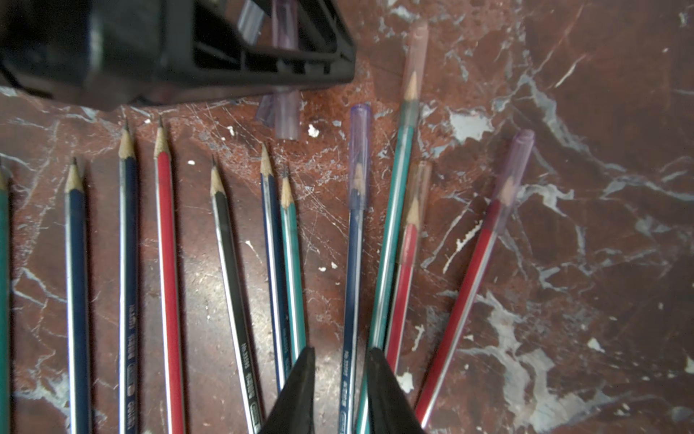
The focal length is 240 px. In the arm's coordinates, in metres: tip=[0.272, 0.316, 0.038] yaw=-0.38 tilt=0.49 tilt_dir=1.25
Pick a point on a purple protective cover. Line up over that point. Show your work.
Purple protective cover: at (359, 149)
Where the gripper would land: (343, 328)
Error right in the image ≈ 0.008 m
Error up in the image ≈ 0.083 m
Image right, in the arm's axes = (cos(yaw), sin(yaw)) = (cos(-0.38), sin(-0.38)) = (0.929, -0.371)
Image up, in the arm's axes = (-sin(yaw), cos(yaw)) = (0.371, 0.929)
Move = error right × image right + error up × image up = 0.008 × (0.929, -0.371) + 0.083 × (0.371, 0.929) = (0.038, 0.074) m
Target = tip + move = (0.272, 0.316) + (0.038, 0.074) = (0.310, 0.390) m
Length of the move = √(0.038² + 0.074²) = 0.083 m
Lined up before the move (within 0.02 m)? 0.083 ≥ 0.02, so no
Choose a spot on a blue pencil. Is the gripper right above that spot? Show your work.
Blue pencil: at (353, 282)
Where the gripper would land: (343, 328)
Error right in the image ≈ 0.005 m
Error up in the image ≈ 0.022 m
Image right, in the arm's axes = (cos(yaw), sin(yaw)) = (cos(-0.38), sin(-0.38)) = (0.929, -0.371)
Image up, in the arm's axes = (-sin(yaw), cos(yaw)) = (0.371, 0.929)
Move = error right × image right + error up × image up = 0.005 × (0.929, -0.371) + 0.022 × (0.371, 0.929) = (0.013, 0.019) m
Target = tip + move = (0.272, 0.316) + (0.013, 0.019) = (0.285, 0.335) m
Length of the move = √(0.013² + 0.019²) = 0.023 m
Lined up (within 0.02 m)? 0.023 ≥ 0.02, so no
